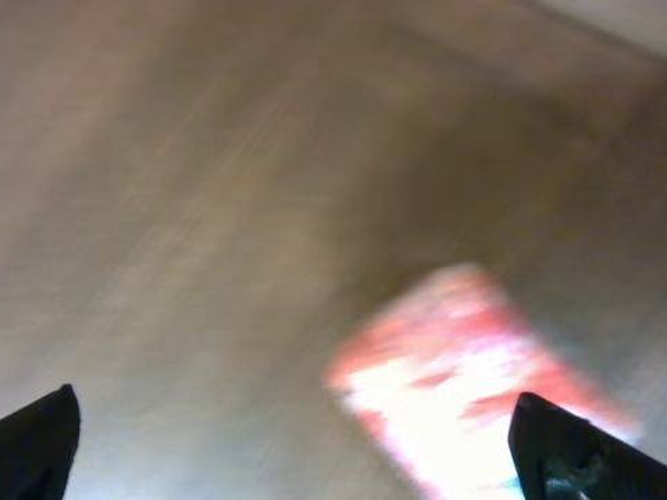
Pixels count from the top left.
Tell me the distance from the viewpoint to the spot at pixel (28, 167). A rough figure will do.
8 in

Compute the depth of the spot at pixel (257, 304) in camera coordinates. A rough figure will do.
7 in

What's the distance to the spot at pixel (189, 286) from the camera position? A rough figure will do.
7 in

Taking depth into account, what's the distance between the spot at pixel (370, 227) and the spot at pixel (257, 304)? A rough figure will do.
2 in

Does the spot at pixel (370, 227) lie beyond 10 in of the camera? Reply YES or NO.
NO

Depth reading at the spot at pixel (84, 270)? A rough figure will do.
8 in

